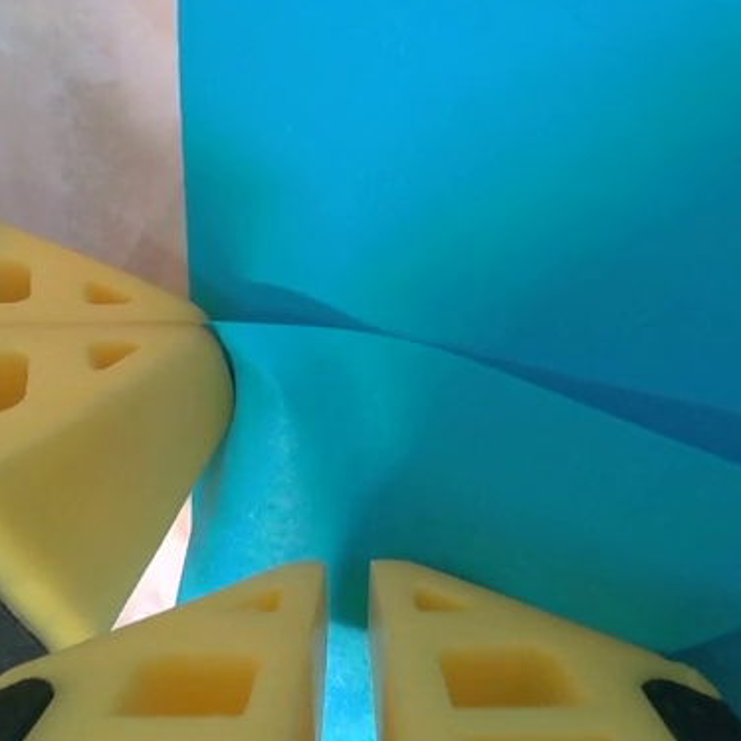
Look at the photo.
What left-right and up-down translation of the end effector aligns it with the blue sheet at (x=581, y=121), leaving depth alone? Reply in plain English.
Needs 20 mm right and 57 mm up to point at the blue sheet at (x=581, y=121).
